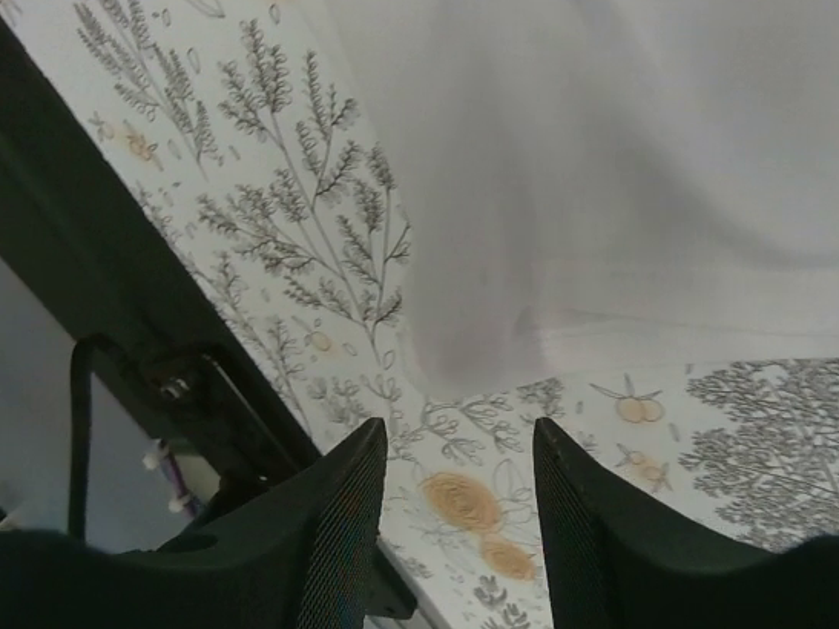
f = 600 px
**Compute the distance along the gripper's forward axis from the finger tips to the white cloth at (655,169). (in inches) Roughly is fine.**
2in.

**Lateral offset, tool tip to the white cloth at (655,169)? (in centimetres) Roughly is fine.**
Right 5cm.

